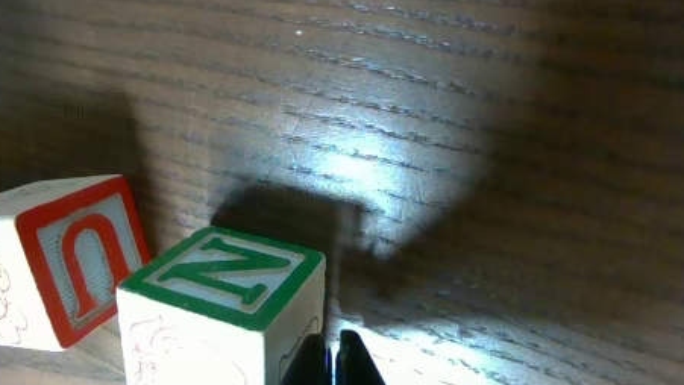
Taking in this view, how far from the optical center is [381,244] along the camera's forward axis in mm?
95

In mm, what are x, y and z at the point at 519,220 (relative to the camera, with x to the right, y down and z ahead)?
(30, 5, 85)

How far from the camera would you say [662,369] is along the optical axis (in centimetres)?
8.5

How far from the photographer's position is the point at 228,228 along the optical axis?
106 millimetres

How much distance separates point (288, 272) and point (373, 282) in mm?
18

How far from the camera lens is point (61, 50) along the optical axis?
4.17 inches

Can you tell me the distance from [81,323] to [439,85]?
0.284 feet

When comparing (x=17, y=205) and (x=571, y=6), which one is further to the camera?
(x=17, y=205)

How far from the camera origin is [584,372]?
0.089 metres

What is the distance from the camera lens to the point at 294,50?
0.088 meters

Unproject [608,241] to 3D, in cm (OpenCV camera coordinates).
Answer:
(4.3, 0.8, 8.1)

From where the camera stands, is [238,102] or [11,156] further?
[11,156]

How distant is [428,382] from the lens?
3.98 inches

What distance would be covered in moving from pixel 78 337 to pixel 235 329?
47 millimetres

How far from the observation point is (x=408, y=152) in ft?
0.286

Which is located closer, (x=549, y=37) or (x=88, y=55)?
(x=549, y=37)
